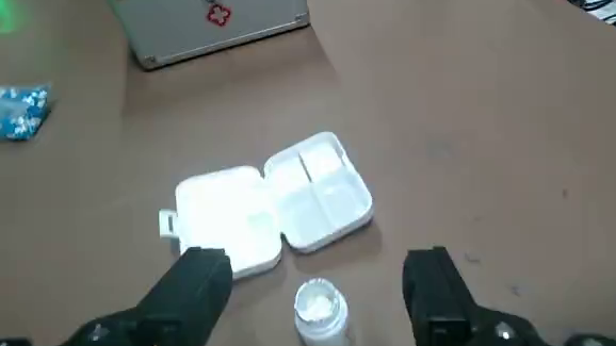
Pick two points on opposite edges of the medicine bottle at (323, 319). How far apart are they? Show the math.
Real span ≈ 3.3 cm
Edge pixels: (294, 322), (348, 318)
Span in the image = √((348 − 294)² + (322 − 318)²) = 54 px
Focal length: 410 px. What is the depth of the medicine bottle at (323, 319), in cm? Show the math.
Depth = focal length × real span / span in the image = 410 × 3.3 / 54 = 25.1 cm
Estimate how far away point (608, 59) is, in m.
0.47
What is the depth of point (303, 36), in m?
0.60
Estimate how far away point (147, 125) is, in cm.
48.7
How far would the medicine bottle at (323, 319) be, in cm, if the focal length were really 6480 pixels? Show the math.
Depth = focal length × real span / span in the image = 6480 × 3.3 / 54 = 396.0 cm
